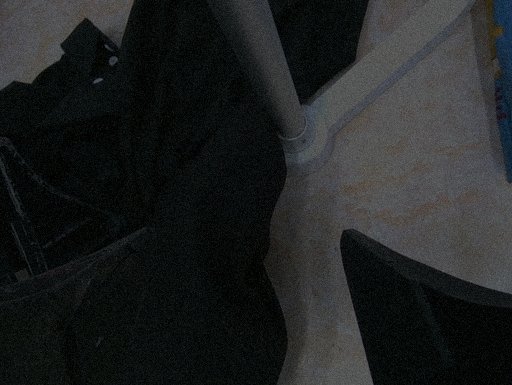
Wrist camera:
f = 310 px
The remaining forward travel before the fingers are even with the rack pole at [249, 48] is 0.066 metres.
